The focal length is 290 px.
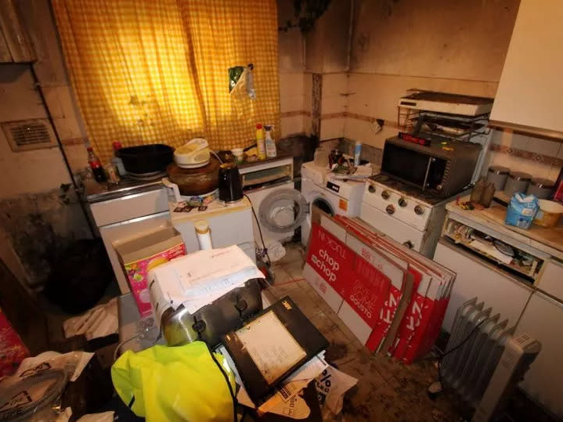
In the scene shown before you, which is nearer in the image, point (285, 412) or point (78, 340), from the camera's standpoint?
point (285, 412)

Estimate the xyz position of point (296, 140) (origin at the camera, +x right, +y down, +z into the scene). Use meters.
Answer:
(0.20, -0.91, 3.75)

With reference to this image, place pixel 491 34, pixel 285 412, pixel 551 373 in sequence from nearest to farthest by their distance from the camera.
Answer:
pixel 285 412, pixel 551 373, pixel 491 34

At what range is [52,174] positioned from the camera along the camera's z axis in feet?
8.95

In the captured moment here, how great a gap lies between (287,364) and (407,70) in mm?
2813

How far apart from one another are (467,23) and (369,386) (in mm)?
2877

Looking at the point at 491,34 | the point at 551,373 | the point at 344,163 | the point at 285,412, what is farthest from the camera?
the point at 344,163

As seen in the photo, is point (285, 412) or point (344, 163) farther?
point (344, 163)

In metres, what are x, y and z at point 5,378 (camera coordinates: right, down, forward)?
(-1.14, 0.69, 1.24)

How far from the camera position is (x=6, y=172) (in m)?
2.58

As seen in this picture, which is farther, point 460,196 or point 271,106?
point 271,106

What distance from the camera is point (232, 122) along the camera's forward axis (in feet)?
10.3

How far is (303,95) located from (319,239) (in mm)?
1827

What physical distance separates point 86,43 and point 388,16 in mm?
2683

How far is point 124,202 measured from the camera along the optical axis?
8.36 ft

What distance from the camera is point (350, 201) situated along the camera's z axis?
9.05 feet

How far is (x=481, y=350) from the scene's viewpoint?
5.93ft

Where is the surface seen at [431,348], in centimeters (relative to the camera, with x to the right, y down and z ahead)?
(123, 113, 234)

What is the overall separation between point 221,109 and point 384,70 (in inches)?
68.3

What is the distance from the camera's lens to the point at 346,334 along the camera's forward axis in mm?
2496

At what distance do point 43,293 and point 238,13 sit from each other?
11.0 ft

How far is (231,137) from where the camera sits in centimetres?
322

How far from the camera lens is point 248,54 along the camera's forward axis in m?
2.97
